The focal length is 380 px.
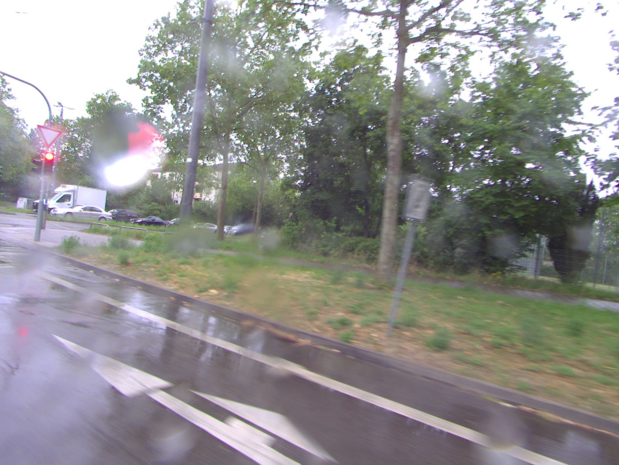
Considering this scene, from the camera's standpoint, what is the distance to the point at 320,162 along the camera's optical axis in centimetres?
1972

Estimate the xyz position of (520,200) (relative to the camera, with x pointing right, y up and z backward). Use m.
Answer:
(7.90, 1.13, -14.21)

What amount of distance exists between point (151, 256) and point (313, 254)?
8809mm

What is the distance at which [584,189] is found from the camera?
15.3m

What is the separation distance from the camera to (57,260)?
10.6 metres

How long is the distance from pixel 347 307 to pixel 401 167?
338 centimetres

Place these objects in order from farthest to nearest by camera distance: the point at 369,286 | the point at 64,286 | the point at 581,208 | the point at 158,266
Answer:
the point at 581,208 > the point at 158,266 > the point at 369,286 > the point at 64,286

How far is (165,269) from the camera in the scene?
955 cm

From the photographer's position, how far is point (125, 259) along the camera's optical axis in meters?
9.97

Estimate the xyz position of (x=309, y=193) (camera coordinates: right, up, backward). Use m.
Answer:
(0.02, 1.90, -19.57)

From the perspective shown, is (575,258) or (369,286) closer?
(369,286)

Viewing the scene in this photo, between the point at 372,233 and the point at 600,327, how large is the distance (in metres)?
16.0

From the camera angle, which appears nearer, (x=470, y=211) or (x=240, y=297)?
(x=240, y=297)

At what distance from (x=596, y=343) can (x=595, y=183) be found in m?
12.2

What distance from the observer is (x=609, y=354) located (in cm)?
572

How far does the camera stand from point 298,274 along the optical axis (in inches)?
402

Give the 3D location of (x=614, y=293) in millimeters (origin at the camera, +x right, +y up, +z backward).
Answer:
(10676, -2050, -13144)

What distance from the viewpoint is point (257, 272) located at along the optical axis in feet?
32.8

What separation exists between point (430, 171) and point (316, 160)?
20.3ft

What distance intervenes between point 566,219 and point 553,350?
1101 centimetres

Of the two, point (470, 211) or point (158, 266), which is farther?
point (470, 211)

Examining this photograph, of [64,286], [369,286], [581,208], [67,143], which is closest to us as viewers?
[64,286]

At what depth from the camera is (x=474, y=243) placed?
49.8 feet
